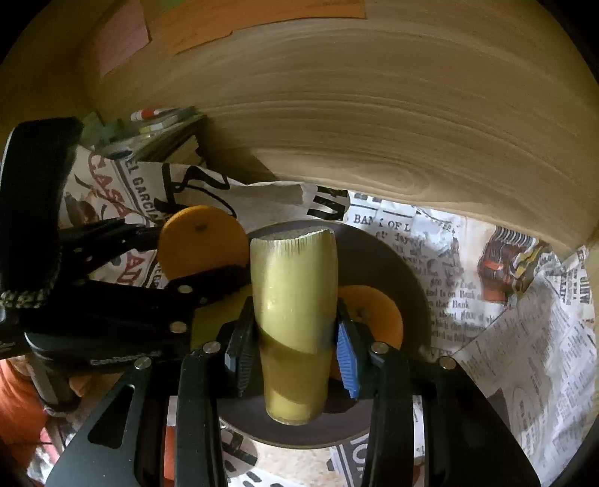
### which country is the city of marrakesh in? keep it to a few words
it's in morocco

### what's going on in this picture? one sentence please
a black gripper is holding a pale yellow-green cylindrical piece above a dark round plate with orange round objects nearby, on a newspaper-print cloth in front of a wooden surface.

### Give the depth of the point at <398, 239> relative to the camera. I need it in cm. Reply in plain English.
Maybe 22.3cm.

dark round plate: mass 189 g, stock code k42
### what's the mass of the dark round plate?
the dark round plate has a mass of 189 g.

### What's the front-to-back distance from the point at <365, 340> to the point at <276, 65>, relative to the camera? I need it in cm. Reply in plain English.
The point at <276, 65> sits 7.6cm further back.

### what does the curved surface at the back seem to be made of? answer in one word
wood

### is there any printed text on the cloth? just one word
yes

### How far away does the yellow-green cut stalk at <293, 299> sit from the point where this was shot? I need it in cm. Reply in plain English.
8.4cm, roughly.

